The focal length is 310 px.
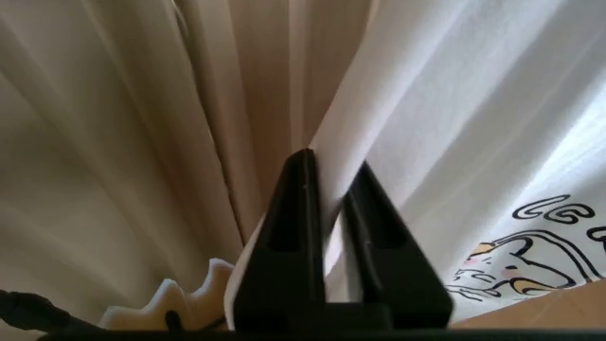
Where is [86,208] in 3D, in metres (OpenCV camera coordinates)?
(-0.469, 0.084, 0.677)

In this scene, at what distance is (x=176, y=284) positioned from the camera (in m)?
1.171

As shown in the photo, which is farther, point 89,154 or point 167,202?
point 167,202

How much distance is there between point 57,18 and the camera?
42.3cm

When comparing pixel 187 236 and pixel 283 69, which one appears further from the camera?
pixel 187 236

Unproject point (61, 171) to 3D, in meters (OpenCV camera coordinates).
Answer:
(-0.455, 0.003, 0.586)

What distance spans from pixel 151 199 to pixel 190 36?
42.8 cm

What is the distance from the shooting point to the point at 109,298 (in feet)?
3.295

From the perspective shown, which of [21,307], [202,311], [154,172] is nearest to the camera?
[21,307]

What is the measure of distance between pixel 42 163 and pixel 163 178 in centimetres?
25.1

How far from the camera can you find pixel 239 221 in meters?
0.985

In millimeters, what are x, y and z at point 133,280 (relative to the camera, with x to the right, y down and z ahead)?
(-535, 355, 992)

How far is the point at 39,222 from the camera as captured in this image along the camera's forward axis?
24.72 inches

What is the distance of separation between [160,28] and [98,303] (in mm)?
943

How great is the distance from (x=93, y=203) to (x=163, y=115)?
0.858 ft

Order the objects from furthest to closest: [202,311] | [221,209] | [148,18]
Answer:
1. [202,311]
2. [221,209]
3. [148,18]

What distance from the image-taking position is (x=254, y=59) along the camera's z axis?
643mm

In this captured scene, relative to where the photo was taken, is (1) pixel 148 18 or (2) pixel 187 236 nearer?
(1) pixel 148 18

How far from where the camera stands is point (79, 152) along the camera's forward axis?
57.3 centimetres

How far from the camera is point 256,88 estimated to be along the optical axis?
2.306 feet

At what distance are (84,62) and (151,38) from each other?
0.364 ft

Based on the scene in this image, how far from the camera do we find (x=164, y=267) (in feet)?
3.315

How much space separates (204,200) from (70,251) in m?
0.331
